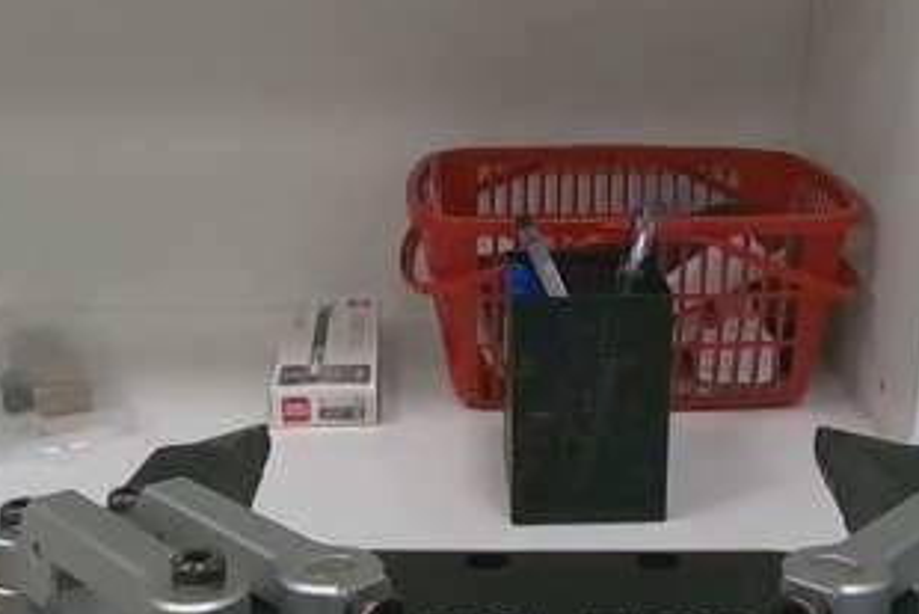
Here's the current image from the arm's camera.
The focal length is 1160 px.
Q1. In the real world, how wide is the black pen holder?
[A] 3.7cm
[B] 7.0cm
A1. [B]

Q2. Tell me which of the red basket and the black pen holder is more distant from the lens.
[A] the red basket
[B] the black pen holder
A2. [A]

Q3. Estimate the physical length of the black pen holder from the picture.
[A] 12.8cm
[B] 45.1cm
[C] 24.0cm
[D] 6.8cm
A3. [A]

